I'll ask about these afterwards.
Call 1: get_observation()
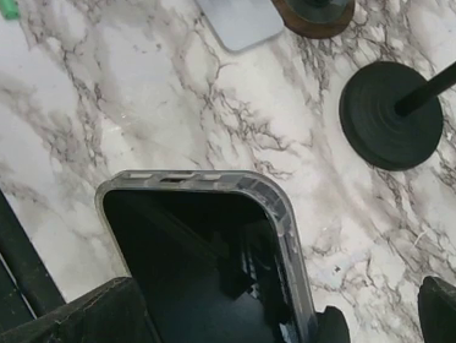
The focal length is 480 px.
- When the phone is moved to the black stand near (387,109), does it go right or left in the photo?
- right
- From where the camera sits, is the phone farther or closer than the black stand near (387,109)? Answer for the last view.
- closer
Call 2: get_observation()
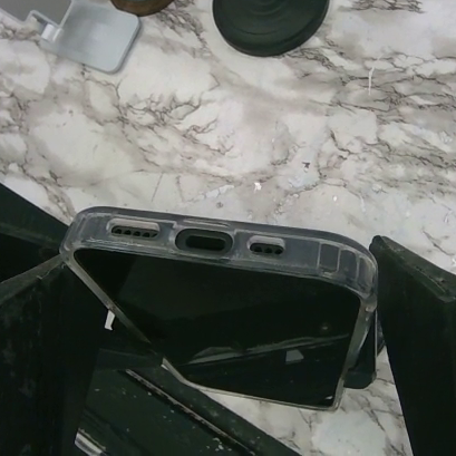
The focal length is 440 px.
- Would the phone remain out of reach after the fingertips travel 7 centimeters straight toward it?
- no
